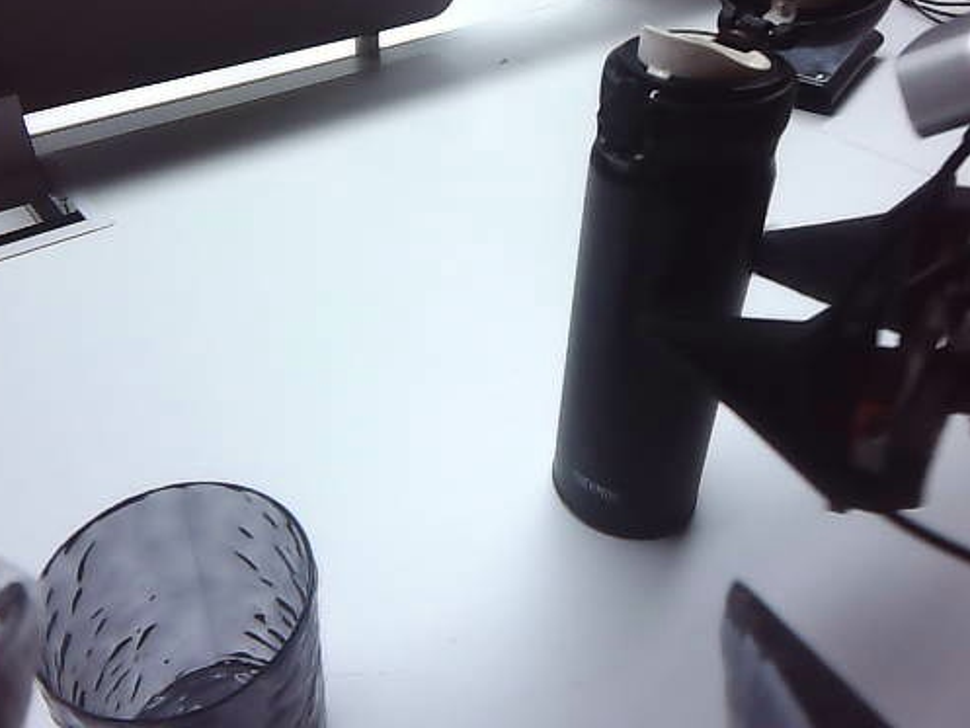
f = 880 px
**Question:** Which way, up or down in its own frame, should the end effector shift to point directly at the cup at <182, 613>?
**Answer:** Down.

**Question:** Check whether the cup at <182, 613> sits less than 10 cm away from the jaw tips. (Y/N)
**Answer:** N.

